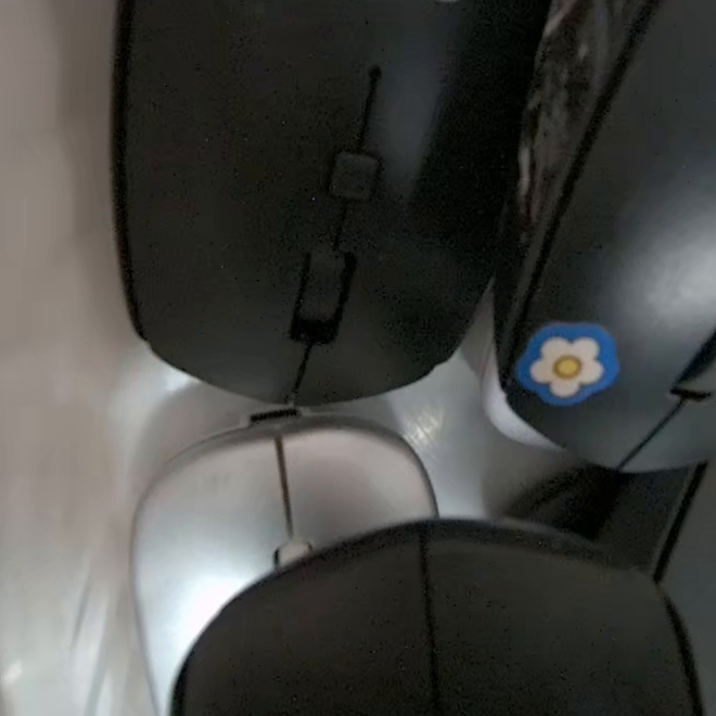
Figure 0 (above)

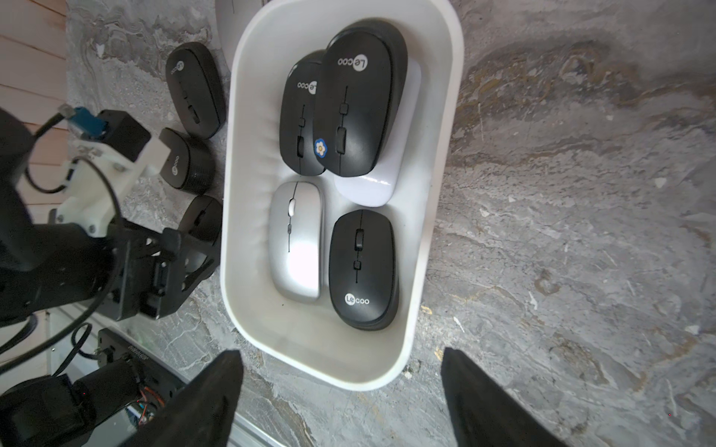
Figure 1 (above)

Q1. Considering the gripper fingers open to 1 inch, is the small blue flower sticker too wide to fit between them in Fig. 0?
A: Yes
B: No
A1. B: No

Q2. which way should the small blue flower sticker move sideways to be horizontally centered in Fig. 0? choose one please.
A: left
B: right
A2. A: left

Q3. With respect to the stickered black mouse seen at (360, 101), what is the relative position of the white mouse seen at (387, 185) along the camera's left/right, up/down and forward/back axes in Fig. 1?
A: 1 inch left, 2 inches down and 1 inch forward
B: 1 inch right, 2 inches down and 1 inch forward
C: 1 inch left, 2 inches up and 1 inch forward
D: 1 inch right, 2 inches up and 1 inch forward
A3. B: 1 inch right, 2 inches down and 1 inch forward

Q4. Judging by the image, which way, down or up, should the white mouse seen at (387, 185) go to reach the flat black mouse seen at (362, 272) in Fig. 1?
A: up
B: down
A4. B: down

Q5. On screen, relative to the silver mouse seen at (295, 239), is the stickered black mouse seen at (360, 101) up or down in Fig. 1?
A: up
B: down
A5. A: up

